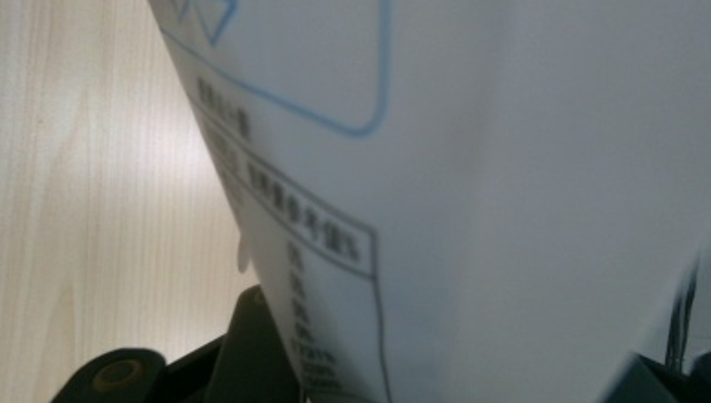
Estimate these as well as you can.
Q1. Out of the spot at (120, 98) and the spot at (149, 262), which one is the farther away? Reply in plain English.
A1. The spot at (149, 262), by depth.

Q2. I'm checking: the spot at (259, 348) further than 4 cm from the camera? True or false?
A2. True

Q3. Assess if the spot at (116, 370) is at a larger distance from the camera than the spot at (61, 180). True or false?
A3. False

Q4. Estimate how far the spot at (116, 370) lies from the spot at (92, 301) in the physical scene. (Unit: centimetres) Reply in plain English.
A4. Approximately 16.1 cm.

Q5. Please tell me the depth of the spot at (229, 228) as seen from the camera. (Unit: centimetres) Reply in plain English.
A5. Approximately 39.6 cm.

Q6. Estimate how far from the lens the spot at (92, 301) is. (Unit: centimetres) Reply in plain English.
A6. The spot at (92, 301) sits about 19.7 cm away.

